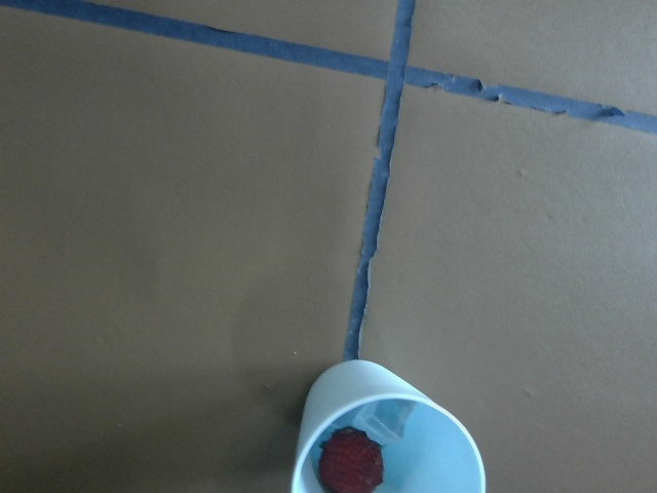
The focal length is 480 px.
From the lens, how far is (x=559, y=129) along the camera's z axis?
26.9 cm

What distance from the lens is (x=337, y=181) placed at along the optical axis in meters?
0.259

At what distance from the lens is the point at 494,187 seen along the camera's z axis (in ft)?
0.879

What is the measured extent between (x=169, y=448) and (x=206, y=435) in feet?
0.068

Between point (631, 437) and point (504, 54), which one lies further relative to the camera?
point (631, 437)

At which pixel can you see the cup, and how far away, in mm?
(394, 453), 249 mm

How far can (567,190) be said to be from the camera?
0.892ft

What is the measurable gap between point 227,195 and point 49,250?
0.096 metres

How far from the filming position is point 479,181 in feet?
0.876

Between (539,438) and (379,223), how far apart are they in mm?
158

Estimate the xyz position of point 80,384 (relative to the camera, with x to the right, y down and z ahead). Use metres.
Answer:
(-0.132, 0.072, 0.253)

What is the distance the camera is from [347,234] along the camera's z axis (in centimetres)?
26.2

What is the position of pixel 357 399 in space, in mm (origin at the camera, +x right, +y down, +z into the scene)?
(12, 60, 191)

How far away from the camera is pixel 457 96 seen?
0.862 ft

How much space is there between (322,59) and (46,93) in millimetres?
143

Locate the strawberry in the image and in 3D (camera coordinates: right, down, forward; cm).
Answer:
(351, 461), at (1.1, 10.6, 23.8)

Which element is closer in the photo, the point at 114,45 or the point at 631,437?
the point at 114,45

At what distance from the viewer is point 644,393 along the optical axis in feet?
0.930
